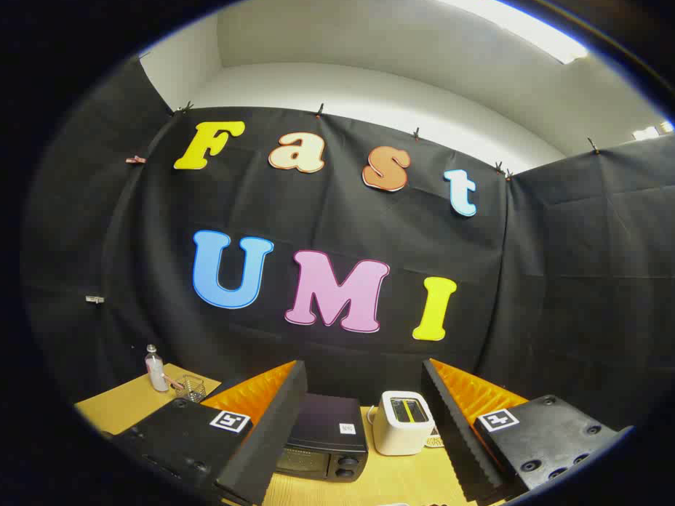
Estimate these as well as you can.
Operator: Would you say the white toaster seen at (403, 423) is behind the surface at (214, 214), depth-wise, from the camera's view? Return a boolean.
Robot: False
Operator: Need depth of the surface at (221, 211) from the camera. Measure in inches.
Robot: About 32.9 inches
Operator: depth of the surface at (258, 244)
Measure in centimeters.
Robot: About 83.2 centimeters
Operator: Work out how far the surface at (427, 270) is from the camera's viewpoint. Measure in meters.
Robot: About 0.873 meters
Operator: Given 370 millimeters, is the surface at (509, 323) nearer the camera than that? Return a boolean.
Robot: False
